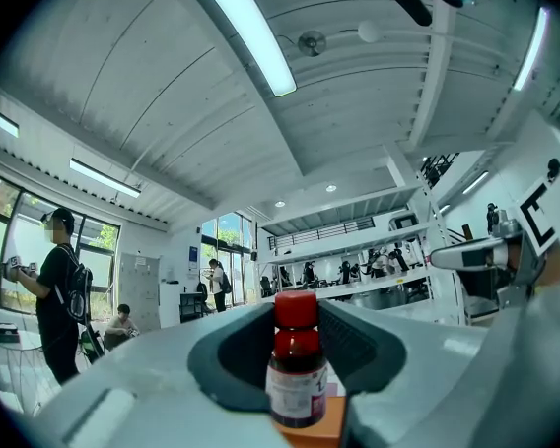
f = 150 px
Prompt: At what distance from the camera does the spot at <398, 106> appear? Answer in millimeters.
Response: Around 1186 mm

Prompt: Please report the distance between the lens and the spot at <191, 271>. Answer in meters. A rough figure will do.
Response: Around 3.83 m

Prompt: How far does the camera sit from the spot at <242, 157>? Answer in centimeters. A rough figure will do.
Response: Around 194 cm

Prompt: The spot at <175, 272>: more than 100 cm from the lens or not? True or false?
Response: True

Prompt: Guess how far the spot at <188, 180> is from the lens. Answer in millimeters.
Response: Around 2216 mm

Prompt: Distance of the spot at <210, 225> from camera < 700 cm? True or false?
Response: True

